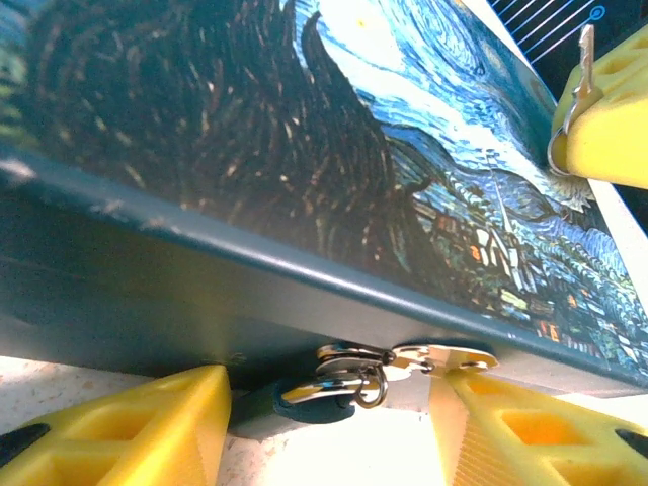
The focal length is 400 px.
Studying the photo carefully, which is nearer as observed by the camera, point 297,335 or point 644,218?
point 297,335

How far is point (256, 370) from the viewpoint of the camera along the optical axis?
0.093m

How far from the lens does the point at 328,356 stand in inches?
3.11

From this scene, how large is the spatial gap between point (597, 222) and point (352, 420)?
102mm

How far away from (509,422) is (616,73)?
0.328 feet

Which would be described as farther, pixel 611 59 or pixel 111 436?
pixel 611 59

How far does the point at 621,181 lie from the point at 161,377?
130mm

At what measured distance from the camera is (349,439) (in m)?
0.124

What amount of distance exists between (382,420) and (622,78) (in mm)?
124

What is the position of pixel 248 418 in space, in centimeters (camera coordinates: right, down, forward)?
(-1.8, 4.2, 9.3)

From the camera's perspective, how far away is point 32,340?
0.074 m

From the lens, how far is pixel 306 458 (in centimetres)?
11.3

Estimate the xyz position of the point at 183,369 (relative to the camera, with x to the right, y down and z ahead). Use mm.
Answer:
(-33, 30, 92)

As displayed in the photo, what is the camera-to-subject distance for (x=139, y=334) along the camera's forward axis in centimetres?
7.3

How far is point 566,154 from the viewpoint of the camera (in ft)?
0.356

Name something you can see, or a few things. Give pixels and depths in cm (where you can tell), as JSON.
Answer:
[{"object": "padlock", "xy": [339, 380], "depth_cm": 8.2}, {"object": "painted box", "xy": [303, 153]}, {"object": "key", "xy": [584, 57]}]

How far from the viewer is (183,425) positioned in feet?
0.219

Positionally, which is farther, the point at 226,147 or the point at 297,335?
the point at 297,335
